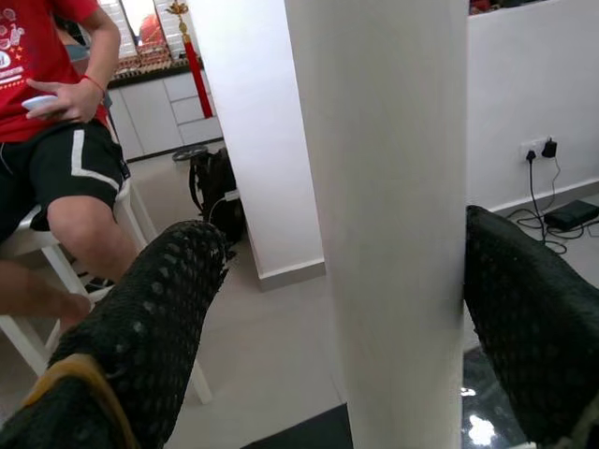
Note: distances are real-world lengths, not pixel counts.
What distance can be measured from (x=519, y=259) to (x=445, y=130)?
1.14 inches

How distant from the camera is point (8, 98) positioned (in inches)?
32.06

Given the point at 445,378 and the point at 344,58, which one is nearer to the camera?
the point at 344,58

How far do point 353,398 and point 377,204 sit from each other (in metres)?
0.06

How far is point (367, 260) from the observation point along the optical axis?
3.09 inches

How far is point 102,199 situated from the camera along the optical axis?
2.598ft

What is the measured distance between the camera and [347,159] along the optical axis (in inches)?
2.82

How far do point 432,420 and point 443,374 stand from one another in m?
0.01

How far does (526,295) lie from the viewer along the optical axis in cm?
6.7

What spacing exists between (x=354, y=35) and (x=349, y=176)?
0.081 ft

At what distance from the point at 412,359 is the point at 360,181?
0.04m

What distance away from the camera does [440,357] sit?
0.09m

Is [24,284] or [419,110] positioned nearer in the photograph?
[419,110]

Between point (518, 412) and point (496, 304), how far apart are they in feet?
0.07

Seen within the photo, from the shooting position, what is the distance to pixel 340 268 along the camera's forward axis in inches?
3.36

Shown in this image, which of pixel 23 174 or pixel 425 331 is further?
pixel 23 174

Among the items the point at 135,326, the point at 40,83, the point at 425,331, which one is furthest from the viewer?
the point at 40,83

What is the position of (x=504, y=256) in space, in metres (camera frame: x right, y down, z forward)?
(0.041, 0.007, 0.075)

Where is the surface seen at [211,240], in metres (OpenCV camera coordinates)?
(-0.021, 0.005, 0.092)

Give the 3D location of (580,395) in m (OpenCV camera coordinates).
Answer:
(0.043, 0.027, 0.057)

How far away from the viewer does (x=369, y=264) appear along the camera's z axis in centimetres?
7.9

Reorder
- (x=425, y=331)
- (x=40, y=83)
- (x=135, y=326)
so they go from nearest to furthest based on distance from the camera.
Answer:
(x=135, y=326)
(x=425, y=331)
(x=40, y=83)

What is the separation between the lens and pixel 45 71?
2.742ft
